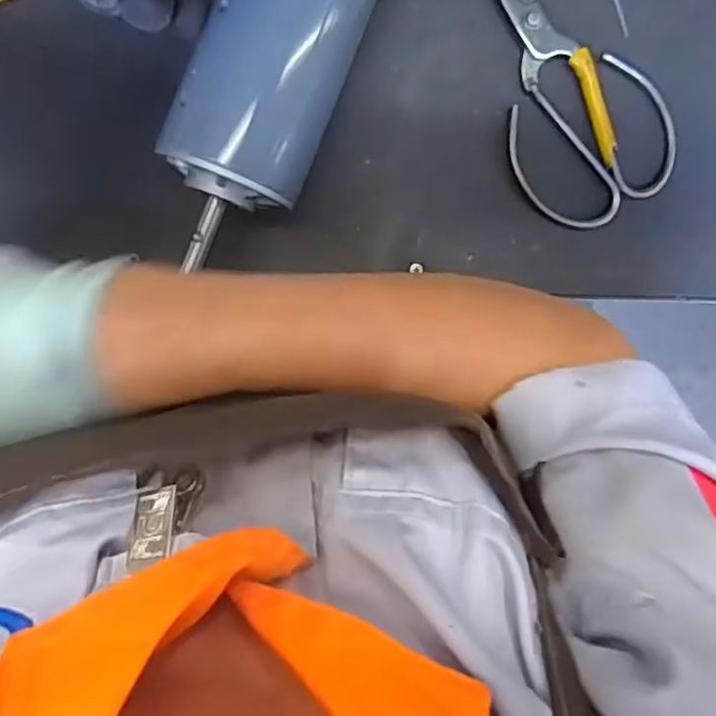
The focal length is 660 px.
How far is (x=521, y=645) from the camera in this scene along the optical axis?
0.598ft

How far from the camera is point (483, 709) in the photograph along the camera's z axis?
0.521 ft

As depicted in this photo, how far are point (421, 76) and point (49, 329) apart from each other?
0.26m

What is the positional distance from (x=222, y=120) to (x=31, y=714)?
0.25 m

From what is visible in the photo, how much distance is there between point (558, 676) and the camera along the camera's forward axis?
0.581ft

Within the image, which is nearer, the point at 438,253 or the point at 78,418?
the point at 78,418

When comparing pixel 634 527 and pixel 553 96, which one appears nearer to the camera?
pixel 634 527

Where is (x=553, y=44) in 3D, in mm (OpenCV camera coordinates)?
(118, -189, 371)

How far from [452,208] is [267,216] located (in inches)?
4.31

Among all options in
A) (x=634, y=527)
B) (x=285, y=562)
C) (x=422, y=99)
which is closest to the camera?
(x=285, y=562)

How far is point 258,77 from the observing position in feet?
1.02

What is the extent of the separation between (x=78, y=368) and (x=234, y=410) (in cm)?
5.3

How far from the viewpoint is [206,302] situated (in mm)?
241

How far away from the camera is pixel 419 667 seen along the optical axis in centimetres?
16.6

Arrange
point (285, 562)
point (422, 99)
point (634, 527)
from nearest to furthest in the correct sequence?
1. point (285, 562)
2. point (634, 527)
3. point (422, 99)

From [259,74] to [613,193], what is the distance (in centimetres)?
22.1

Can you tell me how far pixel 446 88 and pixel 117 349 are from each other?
0.26 m

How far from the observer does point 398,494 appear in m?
0.21

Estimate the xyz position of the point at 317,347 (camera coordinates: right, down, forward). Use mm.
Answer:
(-14, -5, 255)

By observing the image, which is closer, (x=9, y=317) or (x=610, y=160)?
(x=9, y=317)

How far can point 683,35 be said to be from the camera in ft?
1.24

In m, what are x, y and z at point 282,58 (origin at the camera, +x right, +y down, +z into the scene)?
(-0.036, -0.146, 0.312)

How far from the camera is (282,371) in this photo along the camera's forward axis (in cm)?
25.1
